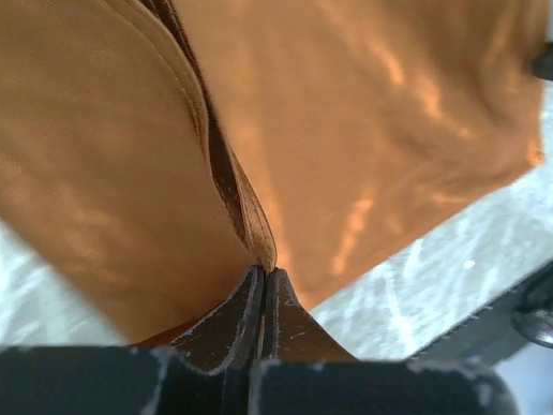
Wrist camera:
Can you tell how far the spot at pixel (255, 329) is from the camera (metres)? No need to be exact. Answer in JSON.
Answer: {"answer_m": 0.09}
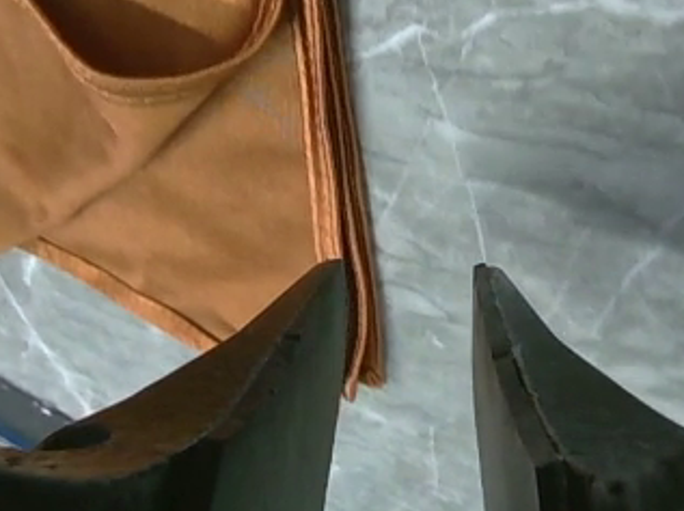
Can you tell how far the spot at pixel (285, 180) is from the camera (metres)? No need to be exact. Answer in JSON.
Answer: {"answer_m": 0.19}
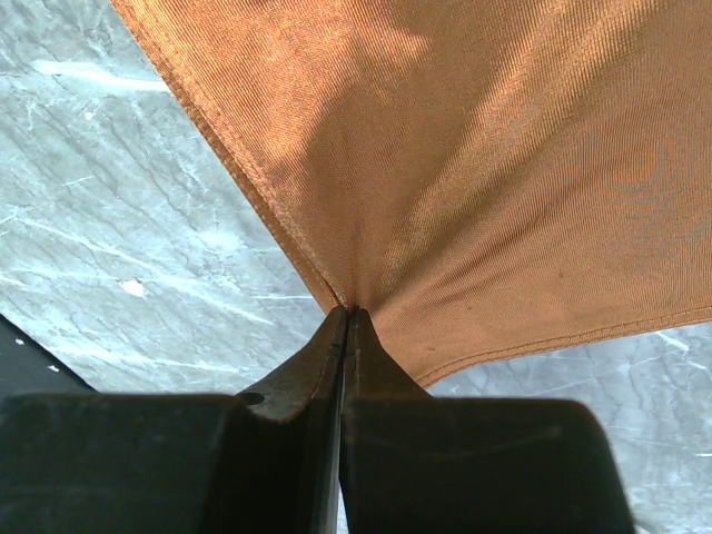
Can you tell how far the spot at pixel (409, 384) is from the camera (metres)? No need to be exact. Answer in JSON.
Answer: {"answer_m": 0.08}
